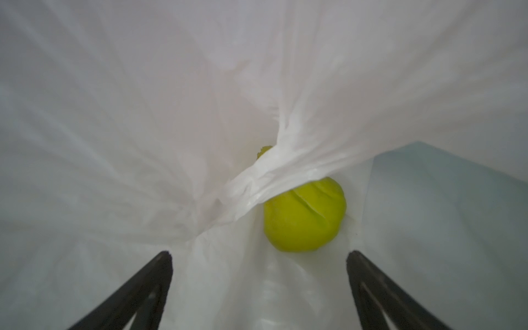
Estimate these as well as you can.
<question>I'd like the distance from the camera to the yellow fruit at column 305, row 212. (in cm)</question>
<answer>Looks like 13.6 cm.</answer>
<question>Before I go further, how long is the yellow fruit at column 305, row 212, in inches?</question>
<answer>Roughly 2.7 in at its longest.</answer>
